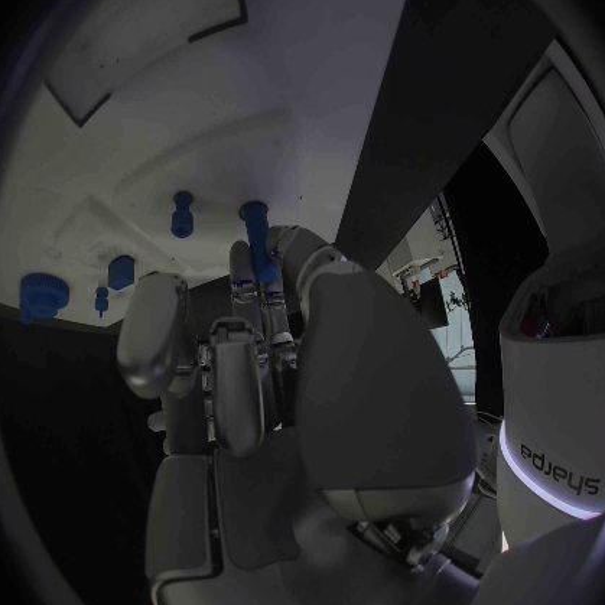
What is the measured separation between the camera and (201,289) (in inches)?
9.97

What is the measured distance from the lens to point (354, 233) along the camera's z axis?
0.796ft

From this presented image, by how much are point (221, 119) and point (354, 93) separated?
0.068 meters

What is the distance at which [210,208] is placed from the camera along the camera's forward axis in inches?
4.76

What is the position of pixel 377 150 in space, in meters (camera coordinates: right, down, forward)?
(0.054, -0.091, 0.122)

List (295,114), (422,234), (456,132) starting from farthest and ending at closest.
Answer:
(422,234) → (456,132) → (295,114)

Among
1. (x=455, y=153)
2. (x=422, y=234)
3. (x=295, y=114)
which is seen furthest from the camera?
(x=422, y=234)

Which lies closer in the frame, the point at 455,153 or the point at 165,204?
the point at 165,204

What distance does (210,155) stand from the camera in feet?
0.281

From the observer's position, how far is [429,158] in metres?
0.134

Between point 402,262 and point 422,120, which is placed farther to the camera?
point 402,262

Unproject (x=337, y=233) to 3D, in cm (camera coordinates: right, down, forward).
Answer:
(4.2, -6.8, 23.1)

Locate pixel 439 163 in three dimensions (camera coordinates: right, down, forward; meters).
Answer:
(0.132, -0.110, 0.142)

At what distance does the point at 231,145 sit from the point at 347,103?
0.211 feet

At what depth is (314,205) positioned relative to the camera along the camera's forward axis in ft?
0.542

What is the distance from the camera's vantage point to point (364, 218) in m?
0.215

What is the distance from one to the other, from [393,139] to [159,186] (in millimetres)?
155

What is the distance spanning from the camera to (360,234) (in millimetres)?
250

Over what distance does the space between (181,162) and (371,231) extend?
9.29 inches

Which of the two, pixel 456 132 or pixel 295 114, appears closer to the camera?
pixel 295 114

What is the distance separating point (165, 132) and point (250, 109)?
0.138 feet

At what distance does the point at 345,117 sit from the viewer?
0.092 m

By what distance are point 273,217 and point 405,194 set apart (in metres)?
0.144
